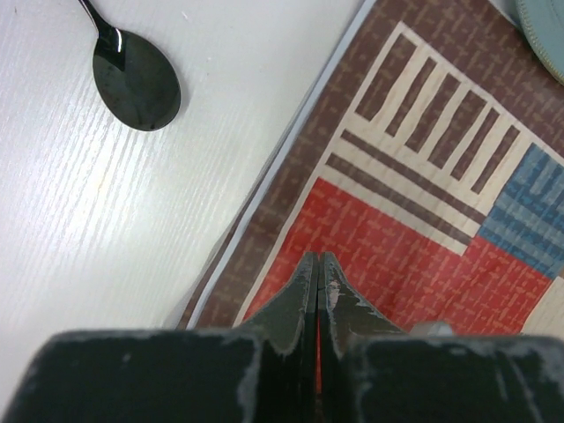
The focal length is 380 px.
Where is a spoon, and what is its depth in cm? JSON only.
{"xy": [132, 68], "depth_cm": 19.5}
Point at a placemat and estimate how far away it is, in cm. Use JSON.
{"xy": [495, 220], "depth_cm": 29.9}
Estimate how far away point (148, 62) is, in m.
0.196
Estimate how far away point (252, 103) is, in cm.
22.6
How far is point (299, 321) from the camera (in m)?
0.082
